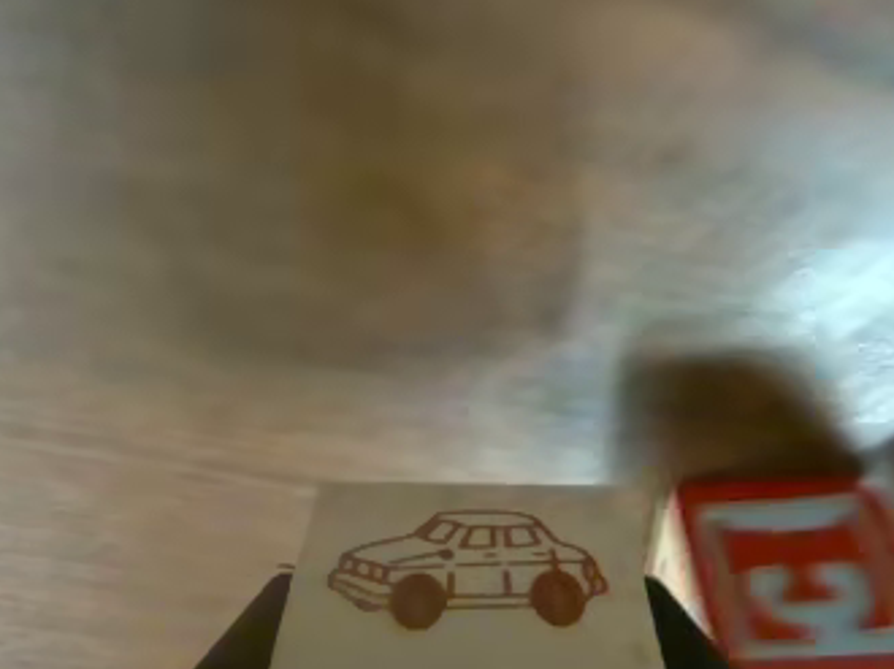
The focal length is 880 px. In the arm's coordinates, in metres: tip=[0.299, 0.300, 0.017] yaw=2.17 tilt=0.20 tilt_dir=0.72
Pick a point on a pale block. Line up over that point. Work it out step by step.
Pale block: pixel (464, 667)
Where the gripper would land: (456, 444)
Gap right in the picture ≈ 0.000 m
Gap up in the picture ≈ 0.018 m, ignoring height (the point only appears below the landing spot because of the viewpoint)
Picture right, in the arm's axes = (cos(yaw), sin(yaw)) = (cos(2.17), sin(2.17)) = (-0.564, 0.826)
Picture up, in the arm's axes = (-sin(yaw), cos(yaw)) = (-0.826, -0.564)
Move = gap right × picture right + gap up × picture up = 0.000 × (-0.564, 0.826) + 0.018 × (-0.826, -0.564) = (-0.015, -0.010) m
Target = tip + move = (0.299, 0.300) + (-0.015, -0.010) = (0.284, 0.290) m
Distance to move = √((-0.015)² + (-0.010)²) = 0.018 m
Already lined up (within 0.02 m)? 0.018 < 0.02, so yes
